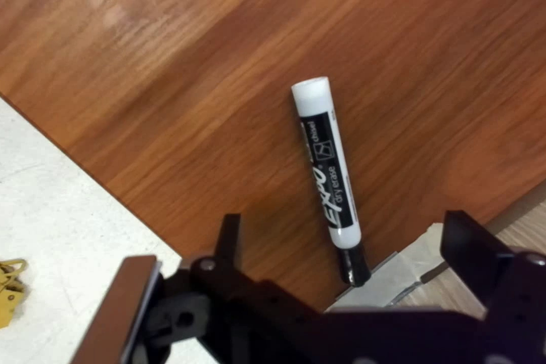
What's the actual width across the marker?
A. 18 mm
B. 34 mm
A. 18 mm
